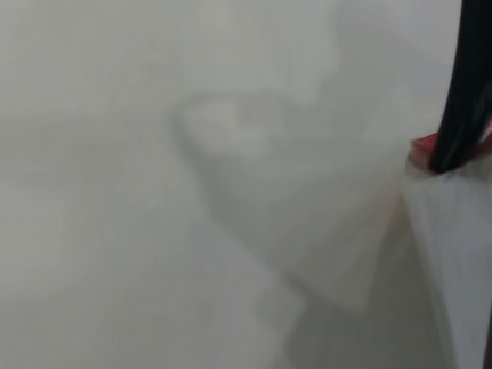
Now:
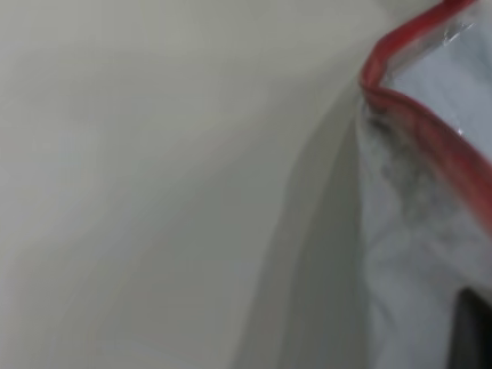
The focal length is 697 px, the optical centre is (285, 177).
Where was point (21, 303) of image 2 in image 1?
out of view
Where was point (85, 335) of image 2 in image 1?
out of view
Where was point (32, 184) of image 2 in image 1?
out of view
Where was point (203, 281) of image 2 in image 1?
out of view
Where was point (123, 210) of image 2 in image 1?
out of view
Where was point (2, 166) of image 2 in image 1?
out of view
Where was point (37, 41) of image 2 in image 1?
out of view
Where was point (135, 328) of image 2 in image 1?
out of view
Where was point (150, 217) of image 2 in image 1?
out of view
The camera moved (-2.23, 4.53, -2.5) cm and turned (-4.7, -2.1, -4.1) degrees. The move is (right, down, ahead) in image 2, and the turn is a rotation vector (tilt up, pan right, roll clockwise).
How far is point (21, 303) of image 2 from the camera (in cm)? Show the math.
In image 1: out of view, so can't triangulate
Estimated depth ≈ 25.4 cm
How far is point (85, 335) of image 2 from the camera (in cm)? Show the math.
In image 1: out of view, so can't triangulate
Estimated depth ≈ 25.3 cm
